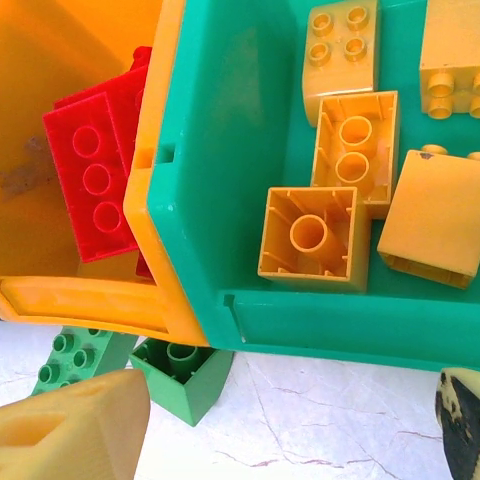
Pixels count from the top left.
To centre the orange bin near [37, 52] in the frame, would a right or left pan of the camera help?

left

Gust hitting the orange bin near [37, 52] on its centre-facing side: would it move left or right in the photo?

left

